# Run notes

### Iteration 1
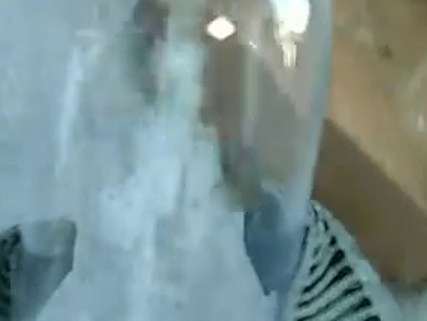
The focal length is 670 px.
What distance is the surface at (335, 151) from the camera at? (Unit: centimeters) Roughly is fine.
24

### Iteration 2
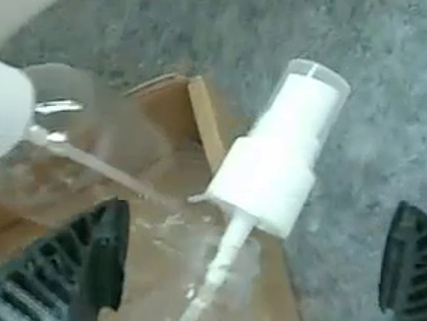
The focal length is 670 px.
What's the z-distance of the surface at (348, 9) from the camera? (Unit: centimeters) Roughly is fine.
25
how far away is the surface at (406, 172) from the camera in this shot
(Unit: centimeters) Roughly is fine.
22
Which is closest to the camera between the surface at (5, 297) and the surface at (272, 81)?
surface at (5, 297)
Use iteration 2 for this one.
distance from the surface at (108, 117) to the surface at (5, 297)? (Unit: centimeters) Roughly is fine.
9
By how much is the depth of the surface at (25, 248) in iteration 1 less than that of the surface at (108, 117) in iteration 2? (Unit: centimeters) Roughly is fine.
7

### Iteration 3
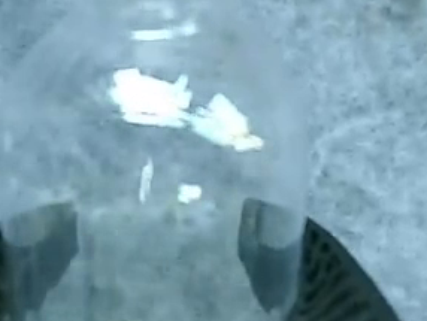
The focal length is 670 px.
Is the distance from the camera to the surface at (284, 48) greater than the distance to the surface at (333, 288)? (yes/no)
yes
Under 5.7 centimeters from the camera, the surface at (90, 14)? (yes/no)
no
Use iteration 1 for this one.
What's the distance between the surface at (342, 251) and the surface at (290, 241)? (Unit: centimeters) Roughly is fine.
1
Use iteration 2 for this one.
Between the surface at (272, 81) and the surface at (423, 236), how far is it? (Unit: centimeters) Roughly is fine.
14

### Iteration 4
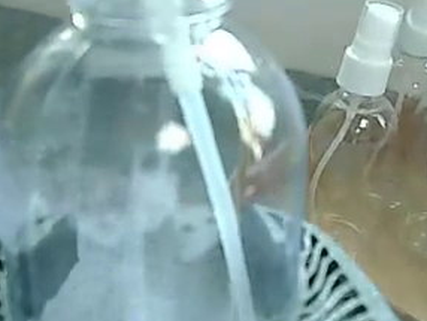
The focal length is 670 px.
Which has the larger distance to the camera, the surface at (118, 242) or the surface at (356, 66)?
surface at (356, 66)
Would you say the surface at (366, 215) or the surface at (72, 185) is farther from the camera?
surface at (366, 215)

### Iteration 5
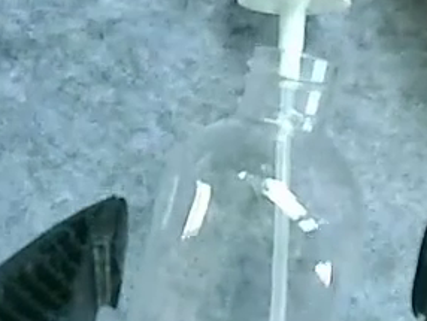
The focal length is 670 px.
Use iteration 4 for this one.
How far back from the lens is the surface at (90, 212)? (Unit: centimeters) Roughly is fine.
10
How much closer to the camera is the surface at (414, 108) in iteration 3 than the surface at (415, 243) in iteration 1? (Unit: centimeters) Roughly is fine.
10
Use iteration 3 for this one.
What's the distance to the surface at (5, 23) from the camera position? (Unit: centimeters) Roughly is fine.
13
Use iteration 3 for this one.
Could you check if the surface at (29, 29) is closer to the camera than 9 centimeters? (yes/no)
no
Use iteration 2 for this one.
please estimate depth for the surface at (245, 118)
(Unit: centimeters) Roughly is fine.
25
